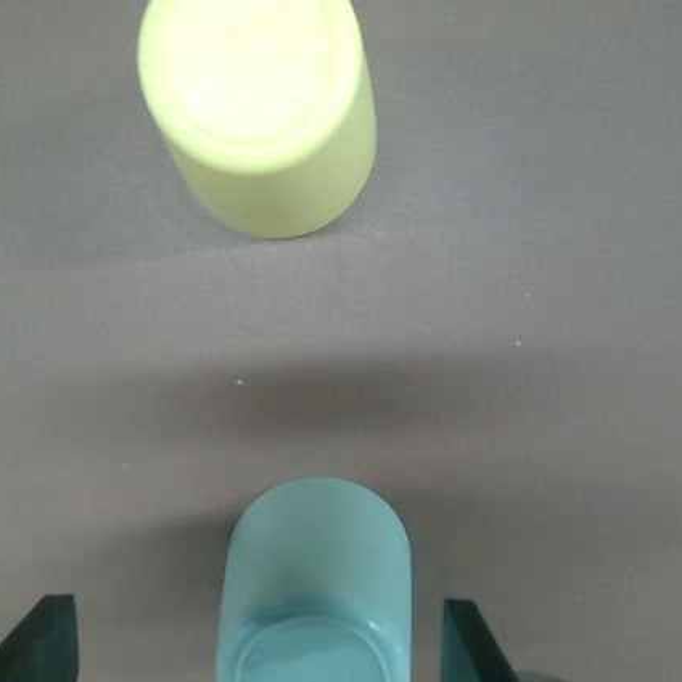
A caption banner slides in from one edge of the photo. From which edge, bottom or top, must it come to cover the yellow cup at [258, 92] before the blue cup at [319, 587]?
top
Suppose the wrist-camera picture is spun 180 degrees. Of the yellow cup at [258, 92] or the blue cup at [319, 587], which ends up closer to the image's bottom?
the yellow cup
